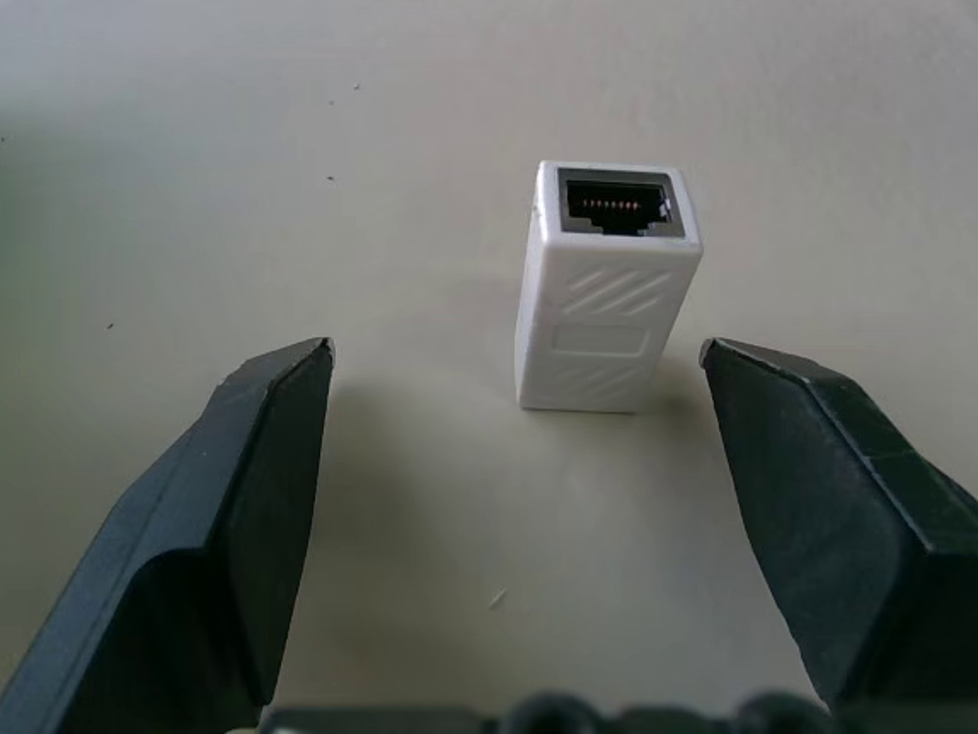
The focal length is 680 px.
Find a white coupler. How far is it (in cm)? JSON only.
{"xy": [610, 283], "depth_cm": 9.1}
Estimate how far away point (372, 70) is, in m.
0.17
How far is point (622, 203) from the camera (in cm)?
9.5
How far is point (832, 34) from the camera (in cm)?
19.8
